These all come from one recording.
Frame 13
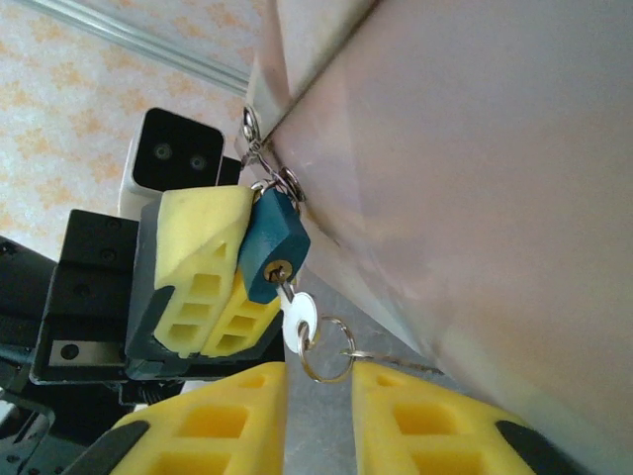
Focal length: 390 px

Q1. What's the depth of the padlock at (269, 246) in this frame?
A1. That's 10.4 cm.

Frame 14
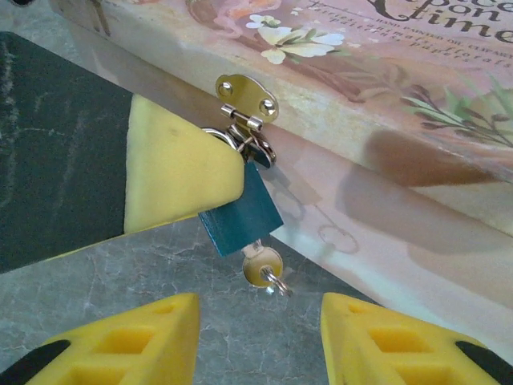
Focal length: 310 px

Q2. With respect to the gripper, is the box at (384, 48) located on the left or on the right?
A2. The box at (384, 48)? right.

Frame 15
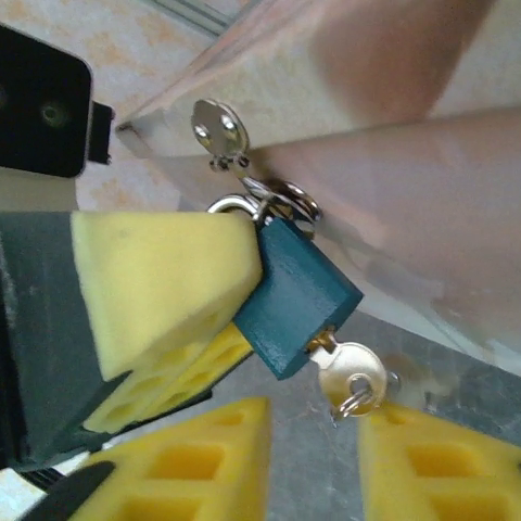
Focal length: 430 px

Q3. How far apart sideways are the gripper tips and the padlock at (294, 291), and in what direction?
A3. Maybe 0.4 cm left.

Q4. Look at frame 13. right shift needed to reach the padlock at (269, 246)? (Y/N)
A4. N.

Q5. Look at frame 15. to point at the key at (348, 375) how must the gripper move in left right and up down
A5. Correction is 0.6 cm right and 1.5 cm up.

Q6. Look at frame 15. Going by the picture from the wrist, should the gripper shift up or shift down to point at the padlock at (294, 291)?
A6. Go up to aim at the padlock at (294, 291).

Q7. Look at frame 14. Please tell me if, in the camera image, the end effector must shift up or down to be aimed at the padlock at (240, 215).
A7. Go up to aim at the padlock at (240, 215).

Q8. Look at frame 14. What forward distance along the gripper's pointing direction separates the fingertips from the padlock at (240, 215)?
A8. About 2.0 cm along the axis.

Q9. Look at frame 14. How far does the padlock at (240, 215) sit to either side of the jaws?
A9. Best guess: 0.7 cm left.

